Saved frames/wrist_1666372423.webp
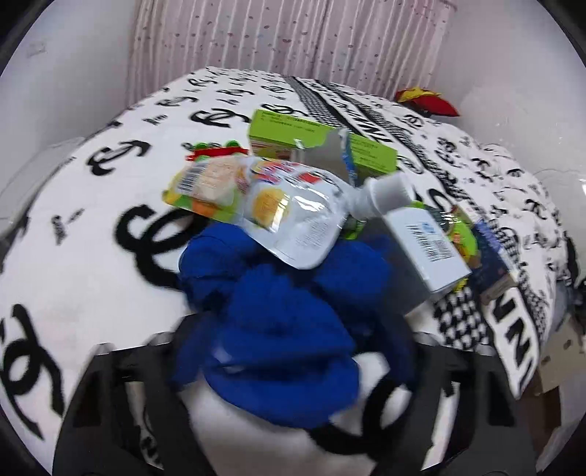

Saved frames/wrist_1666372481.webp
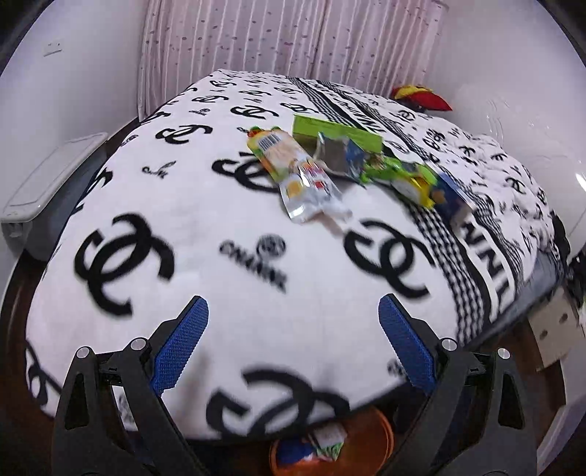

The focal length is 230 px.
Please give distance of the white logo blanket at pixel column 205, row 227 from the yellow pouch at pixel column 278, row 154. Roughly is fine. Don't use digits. Twelve centimetres
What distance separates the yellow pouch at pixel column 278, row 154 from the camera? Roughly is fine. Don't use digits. Twenty-six centimetres
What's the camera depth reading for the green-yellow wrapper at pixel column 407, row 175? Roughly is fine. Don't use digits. Twenty-eight centimetres
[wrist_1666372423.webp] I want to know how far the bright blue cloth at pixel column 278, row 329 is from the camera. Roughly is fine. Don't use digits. Eight centimetres
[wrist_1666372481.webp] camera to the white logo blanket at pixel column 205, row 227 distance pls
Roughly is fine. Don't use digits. Twenty centimetres
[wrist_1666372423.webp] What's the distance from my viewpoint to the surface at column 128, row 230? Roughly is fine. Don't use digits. Fifteen centimetres
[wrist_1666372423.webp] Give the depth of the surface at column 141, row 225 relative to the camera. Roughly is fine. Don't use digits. Sixteen centimetres
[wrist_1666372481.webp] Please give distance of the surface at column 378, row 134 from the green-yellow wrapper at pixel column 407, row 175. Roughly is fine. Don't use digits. Thirty-seven centimetres
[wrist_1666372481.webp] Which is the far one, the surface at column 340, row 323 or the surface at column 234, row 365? The surface at column 340, row 323
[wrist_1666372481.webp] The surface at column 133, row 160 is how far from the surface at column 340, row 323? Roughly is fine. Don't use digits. Thirty-six centimetres
